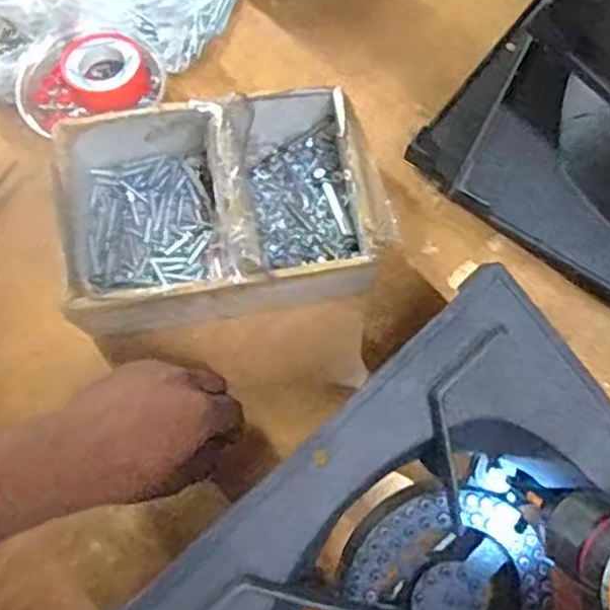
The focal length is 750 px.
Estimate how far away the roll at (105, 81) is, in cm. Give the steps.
Edge pixels: (58, 66), (154, 66)
True size ≈ 8.0 cm
Size in the image = 154 − 58 = 96 px
Depth = focal length × true size / size in the image = 750 × 8.0 / 96 = 62.5 cm
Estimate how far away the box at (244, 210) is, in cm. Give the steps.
Edge pixels: (58, 235), (381, 180)
True size ≈ 24.4 cm
Size in the image = √((381 − 58)² + (235 − 180)²) = 328 px
Depth = focal length × true size / size in the image = 750 × 24.4 / 328 = 55.8 cm
